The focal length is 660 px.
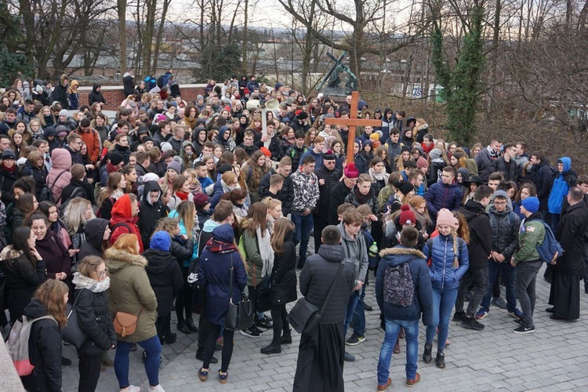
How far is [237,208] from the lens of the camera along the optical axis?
8.28m

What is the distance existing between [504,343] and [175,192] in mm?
4523

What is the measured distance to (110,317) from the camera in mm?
5938

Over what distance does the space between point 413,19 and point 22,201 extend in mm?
26117

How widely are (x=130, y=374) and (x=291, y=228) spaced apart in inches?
90.3

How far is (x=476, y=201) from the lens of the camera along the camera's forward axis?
8211mm

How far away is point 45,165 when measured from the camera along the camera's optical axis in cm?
983

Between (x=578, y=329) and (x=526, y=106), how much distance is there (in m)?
14.7

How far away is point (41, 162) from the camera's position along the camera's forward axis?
9.39m

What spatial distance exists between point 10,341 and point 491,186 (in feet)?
23.1

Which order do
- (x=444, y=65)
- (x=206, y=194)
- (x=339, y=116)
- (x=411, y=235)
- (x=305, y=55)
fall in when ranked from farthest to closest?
(x=305, y=55) > (x=444, y=65) > (x=339, y=116) > (x=206, y=194) > (x=411, y=235)

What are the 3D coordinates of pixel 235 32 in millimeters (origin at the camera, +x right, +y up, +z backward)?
(-3464, 9695, -39188)

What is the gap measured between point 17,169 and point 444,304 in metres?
5.99

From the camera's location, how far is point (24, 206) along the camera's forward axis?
7.37m

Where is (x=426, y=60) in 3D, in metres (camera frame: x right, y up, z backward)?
(7.69, 7.87, -38.44)

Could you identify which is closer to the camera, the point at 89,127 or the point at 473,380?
the point at 473,380

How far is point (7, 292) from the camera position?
670 centimetres

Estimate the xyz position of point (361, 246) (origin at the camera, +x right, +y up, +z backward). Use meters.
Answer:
(0.76, -0.57, -7.42)

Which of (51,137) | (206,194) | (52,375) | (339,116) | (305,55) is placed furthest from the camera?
(305,55)

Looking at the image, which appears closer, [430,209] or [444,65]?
[430,209]

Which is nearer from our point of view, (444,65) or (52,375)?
(52,375)

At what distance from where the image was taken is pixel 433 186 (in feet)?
32.2

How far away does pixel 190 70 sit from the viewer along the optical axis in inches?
1626
